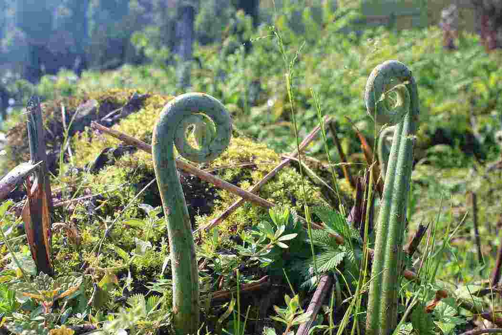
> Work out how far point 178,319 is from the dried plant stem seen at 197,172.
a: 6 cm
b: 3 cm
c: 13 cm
c
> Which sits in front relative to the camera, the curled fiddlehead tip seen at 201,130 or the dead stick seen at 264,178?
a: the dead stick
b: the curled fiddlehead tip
b
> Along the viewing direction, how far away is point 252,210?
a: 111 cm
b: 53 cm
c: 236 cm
b
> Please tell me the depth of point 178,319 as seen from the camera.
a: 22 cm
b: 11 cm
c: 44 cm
c
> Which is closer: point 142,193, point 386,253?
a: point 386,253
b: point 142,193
a
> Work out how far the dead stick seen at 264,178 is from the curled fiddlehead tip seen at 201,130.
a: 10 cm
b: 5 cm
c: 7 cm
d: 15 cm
d
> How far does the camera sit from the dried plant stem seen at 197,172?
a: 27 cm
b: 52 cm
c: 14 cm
b
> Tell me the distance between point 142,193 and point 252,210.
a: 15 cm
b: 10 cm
b
